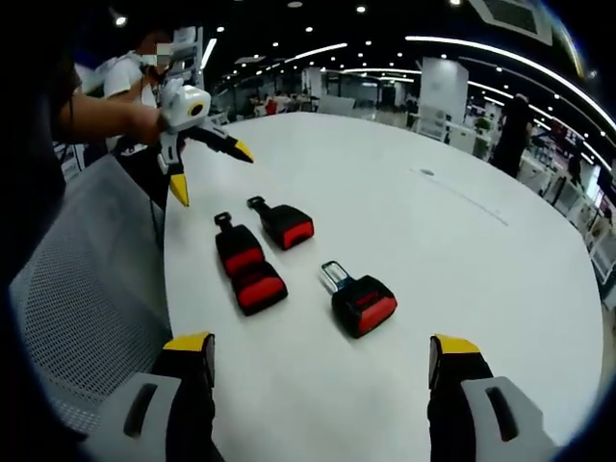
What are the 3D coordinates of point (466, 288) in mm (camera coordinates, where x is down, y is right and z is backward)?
(66, 200, -209)

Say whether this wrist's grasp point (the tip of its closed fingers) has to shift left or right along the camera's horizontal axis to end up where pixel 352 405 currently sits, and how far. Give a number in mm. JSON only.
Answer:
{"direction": "right", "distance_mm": 28}

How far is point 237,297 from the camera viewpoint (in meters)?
0.186

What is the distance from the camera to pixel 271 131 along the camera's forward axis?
94.1 centimetres

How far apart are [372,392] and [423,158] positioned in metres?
0.711

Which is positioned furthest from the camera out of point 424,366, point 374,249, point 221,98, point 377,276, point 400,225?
point 221,98

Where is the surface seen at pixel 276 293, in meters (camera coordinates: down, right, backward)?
(0.056, -0.038, -0.199)

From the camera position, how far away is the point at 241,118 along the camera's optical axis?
479.1cm

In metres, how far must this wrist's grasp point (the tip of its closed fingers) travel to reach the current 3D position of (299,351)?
0.063

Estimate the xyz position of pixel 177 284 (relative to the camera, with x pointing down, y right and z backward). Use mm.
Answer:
(61, -181, -221)

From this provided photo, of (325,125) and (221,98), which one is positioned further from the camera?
(221,98)

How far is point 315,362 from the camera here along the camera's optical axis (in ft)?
0.525

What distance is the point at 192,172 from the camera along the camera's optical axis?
538mm

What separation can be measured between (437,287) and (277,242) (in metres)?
0.216

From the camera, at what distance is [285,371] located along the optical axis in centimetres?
15.3

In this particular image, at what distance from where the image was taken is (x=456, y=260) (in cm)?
24.7

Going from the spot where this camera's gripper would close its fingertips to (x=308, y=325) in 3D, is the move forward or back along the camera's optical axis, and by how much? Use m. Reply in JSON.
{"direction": "forward", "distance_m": 0.064}

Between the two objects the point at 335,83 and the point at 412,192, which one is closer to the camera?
the point at 412,192

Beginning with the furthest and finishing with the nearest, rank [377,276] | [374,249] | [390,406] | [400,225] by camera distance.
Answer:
[400,225] → [374,249] → [377,276] → [390,406]

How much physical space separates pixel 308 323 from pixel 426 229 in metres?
0.242

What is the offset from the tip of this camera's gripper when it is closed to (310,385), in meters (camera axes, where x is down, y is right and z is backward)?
(0.065, -0.007, -0.018)

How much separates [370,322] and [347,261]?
0.098 metres

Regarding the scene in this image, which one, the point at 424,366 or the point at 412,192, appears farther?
the point at 412,192

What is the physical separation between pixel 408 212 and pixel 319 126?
88.5 centimetres

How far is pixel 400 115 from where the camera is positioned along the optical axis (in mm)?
4355

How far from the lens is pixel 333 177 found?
0.448 m

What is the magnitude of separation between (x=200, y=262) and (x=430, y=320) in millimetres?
299
